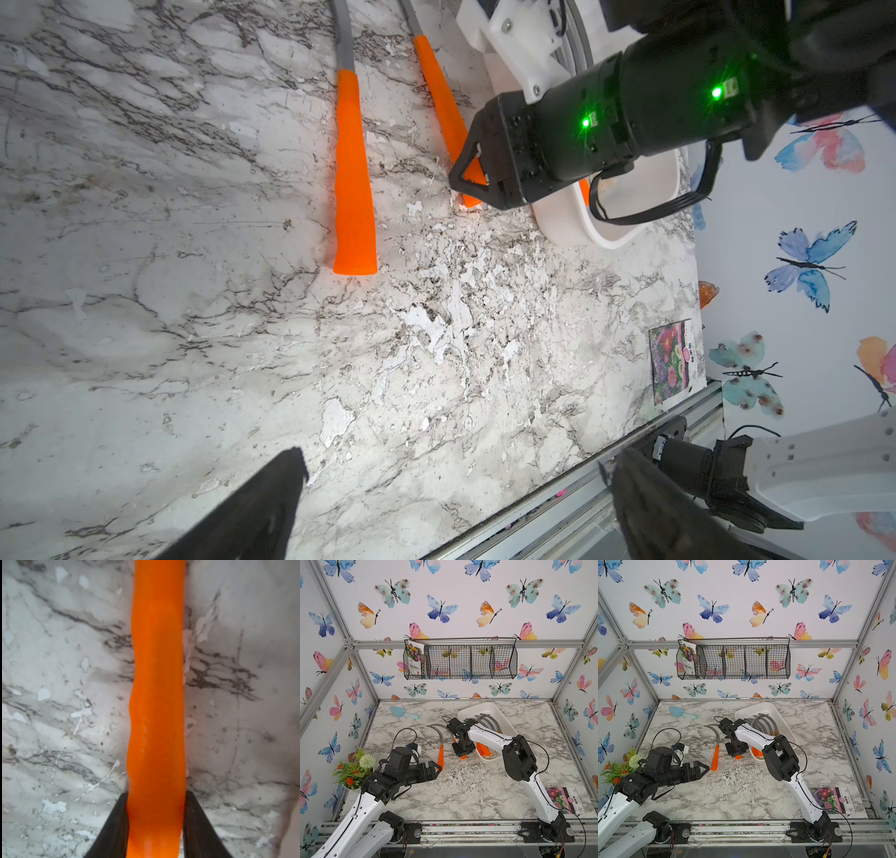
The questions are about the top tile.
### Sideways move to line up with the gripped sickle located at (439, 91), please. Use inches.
0.4 inches to the left

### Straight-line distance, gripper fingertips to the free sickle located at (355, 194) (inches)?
7.3 inches

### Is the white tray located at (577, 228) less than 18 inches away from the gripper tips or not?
yes

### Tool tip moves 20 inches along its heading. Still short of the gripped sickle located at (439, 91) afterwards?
no

